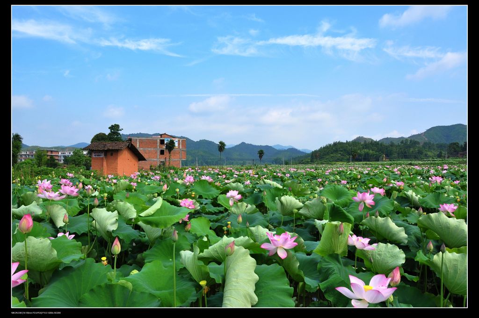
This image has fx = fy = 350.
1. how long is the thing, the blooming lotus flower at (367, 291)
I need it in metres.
0.238 metres
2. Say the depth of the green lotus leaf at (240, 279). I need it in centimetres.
158.7 centimetres
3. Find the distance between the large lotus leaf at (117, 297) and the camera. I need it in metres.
1.559 metres
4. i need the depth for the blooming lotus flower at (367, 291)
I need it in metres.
1.374 metres
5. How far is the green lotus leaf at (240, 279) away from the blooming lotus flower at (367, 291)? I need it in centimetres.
54.5 centimetres
